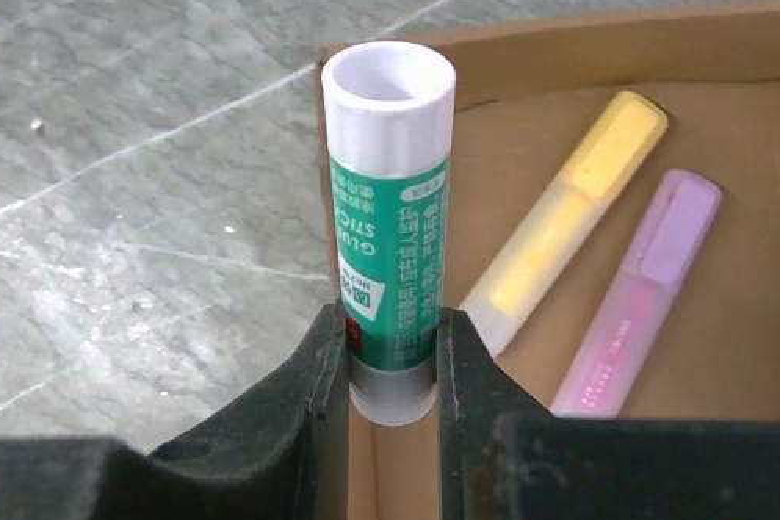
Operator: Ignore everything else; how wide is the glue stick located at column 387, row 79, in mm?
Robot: 18 millimetres
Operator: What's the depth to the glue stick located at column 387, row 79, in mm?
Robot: 102 millimetres
